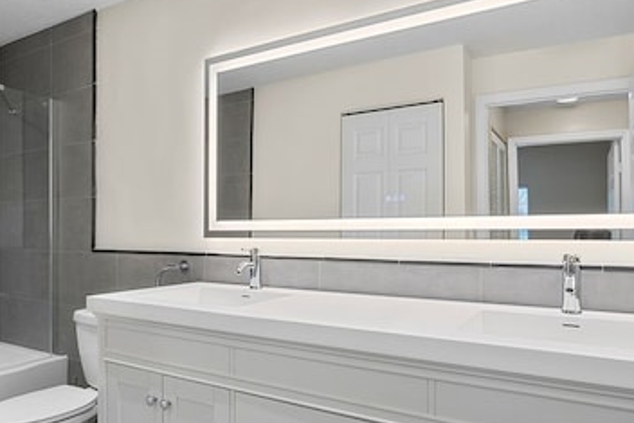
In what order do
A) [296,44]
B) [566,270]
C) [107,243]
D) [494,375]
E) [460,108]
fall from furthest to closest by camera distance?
[107,243] > [296,44] > [460,108] > [566,270] > [494,375]

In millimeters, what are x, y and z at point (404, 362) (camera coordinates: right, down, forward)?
(204, 357, 1114)

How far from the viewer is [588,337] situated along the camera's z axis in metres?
1.28

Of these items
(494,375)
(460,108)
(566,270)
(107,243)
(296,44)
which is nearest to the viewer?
(494,375)

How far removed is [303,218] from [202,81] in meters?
0.86

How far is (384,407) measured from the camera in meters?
1.13

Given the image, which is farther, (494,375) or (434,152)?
(434,152)

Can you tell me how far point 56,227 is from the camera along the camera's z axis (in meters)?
2.77

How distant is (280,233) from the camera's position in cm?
205

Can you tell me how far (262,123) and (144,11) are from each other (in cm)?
98

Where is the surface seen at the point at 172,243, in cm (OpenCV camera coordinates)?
(-70, 17, 234)

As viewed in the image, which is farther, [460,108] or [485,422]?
[460,108]

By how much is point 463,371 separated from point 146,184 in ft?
6.21

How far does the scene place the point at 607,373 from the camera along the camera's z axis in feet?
2.92

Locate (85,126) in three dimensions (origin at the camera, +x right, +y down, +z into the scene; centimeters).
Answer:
(-127, -46, 269)

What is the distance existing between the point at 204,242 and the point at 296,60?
90 centimetres

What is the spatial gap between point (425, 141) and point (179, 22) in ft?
4.61

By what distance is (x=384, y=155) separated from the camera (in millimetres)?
1806

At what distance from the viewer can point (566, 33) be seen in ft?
5.04

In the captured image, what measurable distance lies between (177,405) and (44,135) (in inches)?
81.0

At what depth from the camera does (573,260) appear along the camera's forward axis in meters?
1.35

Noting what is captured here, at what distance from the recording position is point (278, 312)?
4.59 feet

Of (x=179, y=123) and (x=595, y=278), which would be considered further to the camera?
(x=179, y=123)
